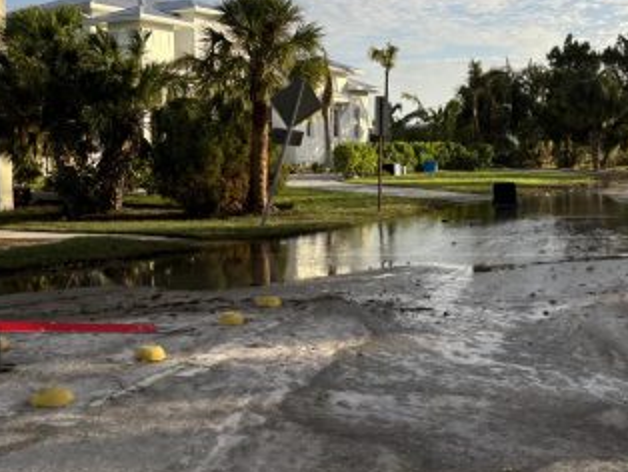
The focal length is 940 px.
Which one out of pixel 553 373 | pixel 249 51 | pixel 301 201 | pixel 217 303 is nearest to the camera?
pixel 553 373

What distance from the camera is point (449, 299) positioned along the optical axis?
10.4 metres

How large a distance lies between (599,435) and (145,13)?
42.8 metres

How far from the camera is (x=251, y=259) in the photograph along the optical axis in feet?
50.8

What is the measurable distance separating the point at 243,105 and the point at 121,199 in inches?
164

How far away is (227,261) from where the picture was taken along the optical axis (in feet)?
50.2

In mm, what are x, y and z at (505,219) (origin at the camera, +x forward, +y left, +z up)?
(22914, -4688, 409)

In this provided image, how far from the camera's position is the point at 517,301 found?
10177 mm

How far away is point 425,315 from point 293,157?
145ft

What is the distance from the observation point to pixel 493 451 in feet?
16.7

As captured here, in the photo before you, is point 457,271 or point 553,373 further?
point 457,271

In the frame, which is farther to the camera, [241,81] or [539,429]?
[241,81]

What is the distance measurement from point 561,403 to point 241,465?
2.22 meters

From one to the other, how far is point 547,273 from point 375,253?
3908 mm

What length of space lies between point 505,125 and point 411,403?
70837 millimetres

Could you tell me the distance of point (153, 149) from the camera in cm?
2364

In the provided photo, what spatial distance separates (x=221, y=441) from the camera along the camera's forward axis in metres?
5.38

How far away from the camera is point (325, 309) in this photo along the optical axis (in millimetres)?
9856

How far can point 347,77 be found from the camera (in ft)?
200

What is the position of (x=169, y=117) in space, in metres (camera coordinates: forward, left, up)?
(23.20, 3.50, 2.90)

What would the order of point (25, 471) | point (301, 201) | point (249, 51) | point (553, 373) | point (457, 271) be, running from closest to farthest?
point (25, 471) < point (553, 373) < point (457, 271) < point (249, 51) < point (301, 201)

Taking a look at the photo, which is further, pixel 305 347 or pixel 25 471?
pixel 305 347

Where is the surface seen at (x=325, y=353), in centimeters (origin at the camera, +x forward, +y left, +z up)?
(766, -10, -93)
